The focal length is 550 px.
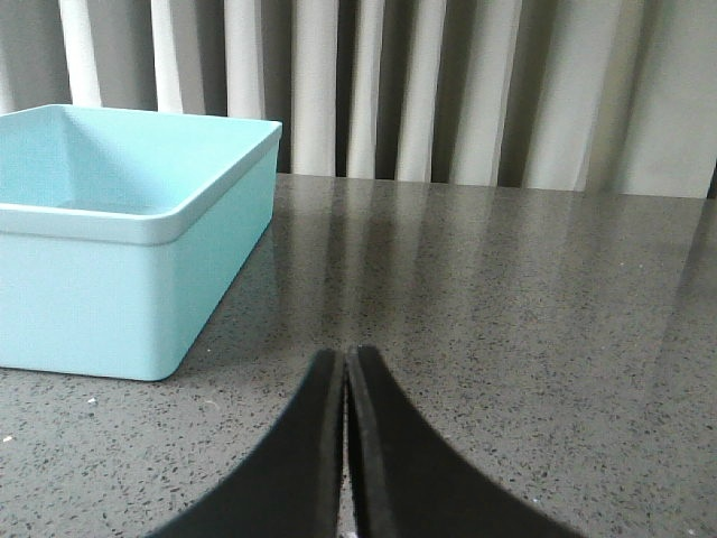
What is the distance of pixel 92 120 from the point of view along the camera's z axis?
565 millimetres

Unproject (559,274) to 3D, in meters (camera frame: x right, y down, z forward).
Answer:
(0.180, 0.027, 0.496)

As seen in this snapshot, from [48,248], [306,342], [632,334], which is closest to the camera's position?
[48,248]

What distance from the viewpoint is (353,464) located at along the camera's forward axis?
9.3 centimetres

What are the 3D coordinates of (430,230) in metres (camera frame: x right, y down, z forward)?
(0.077, -0.015, 0.589)

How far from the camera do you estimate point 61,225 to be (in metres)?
0.269

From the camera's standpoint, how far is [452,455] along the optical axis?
74mm

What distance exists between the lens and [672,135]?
741 millimetres

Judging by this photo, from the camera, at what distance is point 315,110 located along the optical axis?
0.752 m

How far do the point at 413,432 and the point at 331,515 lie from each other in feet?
0.057

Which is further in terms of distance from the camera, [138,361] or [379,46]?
[379,46]

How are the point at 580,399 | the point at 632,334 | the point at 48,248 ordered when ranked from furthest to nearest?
the point at 632,334 > the point at 580,399 > the point at 48,248

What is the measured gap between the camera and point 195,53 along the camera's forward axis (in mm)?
727

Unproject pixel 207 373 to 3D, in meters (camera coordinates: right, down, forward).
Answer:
(-0.091, 0.078, 0.331)

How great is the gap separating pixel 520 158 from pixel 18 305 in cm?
65.1

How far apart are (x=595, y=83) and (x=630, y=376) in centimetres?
47.9

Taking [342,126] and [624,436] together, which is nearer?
[624,436]

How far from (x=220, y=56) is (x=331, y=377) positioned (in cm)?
74.2

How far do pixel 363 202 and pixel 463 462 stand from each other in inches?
23.79

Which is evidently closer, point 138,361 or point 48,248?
point 48,248

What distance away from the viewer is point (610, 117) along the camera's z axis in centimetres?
73.9

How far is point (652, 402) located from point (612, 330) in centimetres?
8.4

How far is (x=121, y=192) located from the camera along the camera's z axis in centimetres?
59.3
